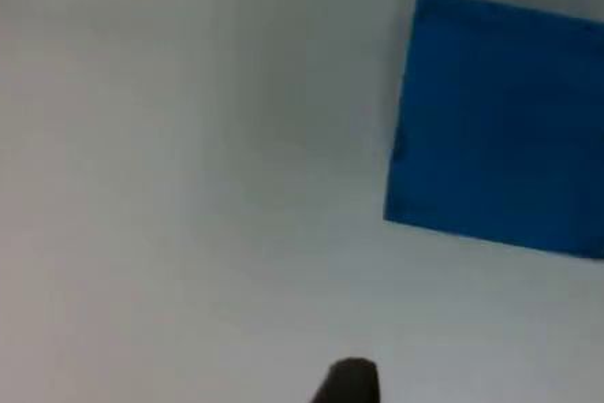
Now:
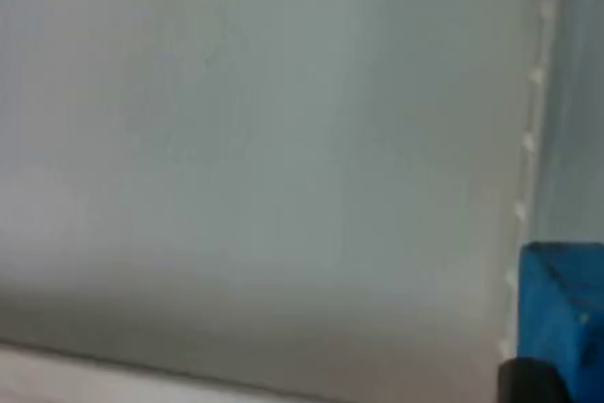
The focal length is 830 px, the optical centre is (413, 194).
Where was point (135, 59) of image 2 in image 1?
out of view
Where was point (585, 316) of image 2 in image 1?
moved
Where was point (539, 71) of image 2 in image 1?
out of view
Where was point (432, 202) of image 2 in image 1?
out of view
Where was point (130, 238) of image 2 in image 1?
out of view
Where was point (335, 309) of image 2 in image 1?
out of view
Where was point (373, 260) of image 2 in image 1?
out of view
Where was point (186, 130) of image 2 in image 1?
out of view
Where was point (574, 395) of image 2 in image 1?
on the gripper
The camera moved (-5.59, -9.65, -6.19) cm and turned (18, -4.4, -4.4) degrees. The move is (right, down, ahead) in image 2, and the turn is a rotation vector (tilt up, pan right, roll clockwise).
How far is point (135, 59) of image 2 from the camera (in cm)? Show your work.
Match in image 1: out of view, so can't triangulate
Depth ~ 33.9 cm
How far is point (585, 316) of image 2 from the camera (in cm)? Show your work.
Match in image 1: it moved, so can't triangulate
Depth ~ 10.5 cm
